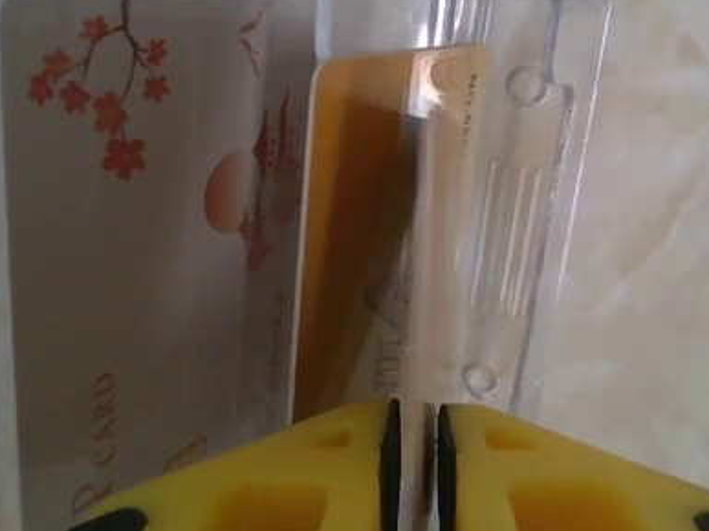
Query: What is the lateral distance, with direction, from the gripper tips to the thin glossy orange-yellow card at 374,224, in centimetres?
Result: 0.6 cm to the left.
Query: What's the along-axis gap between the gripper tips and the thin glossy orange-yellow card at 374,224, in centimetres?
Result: 1.8 cm.
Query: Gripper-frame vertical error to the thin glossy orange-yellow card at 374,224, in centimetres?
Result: 2.2 cm up.
